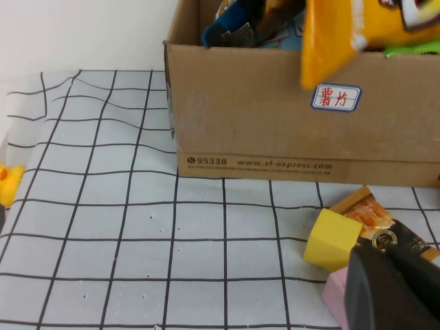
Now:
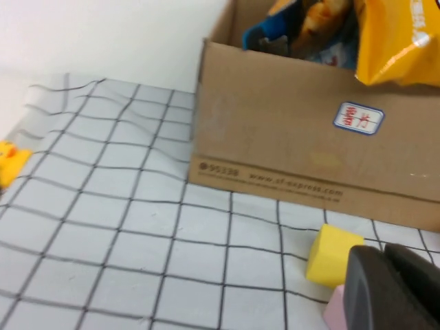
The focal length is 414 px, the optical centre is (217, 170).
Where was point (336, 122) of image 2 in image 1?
[314, 104]
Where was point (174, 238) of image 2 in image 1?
[173, 240]
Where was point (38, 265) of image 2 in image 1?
[51, 289]
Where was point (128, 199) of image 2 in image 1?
[124, 205]
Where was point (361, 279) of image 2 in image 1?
on the gripper
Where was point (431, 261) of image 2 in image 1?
[424, 220]
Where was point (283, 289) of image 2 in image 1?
[282, 277]
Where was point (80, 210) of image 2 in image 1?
[80, 225]
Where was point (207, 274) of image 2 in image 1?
[209, 272]
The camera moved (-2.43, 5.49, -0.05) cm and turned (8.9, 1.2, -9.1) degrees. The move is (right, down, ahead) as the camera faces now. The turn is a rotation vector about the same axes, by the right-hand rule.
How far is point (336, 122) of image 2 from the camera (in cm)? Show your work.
Match in image 1: (314, 104)
Lens distortion: small
Corrected for the turn = (314, 104) rotated by (-8.9, -1.2, 9.1) degrees = (308, 184)
Disparity in y = 184 - 122 = 62 px
Pixels from centre = 184 - 170 = 14 px
Depth = (focal length * move down - pixels from centre * move ahead) / disparity = (414 * 5.49 - 14 * (-0.05)) / 62 = (2272.86 - (-0.7)) / 62 = 2273.56 / 62 = 36.7 cm
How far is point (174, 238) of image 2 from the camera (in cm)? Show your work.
Match in image 1: (173, 240)
Lens distortion: small
Corrected for the turn = (173, 240) rotated by (-8.9, -1.2, 9.1) degrees = (146, 299)
Disparity in y = 299 - 238 = 61 px
Pixels from centre = 299 - 170 = 129 px
Depth = (focal length * move down - pixels from centre * move ahead) / disparity = (414 * 5.49 - 129 * (-0.05)) / 61 = (2272.86 - (-6.45)) / 61 = 2279.31 / 61 = 37.4 cm
